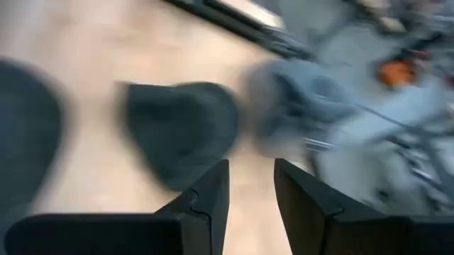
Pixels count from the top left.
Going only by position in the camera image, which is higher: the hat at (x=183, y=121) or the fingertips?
the hat at (x=183, y=121)
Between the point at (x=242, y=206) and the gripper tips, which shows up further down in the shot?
the point at (x=242, y=206)
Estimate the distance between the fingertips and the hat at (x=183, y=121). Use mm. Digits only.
234
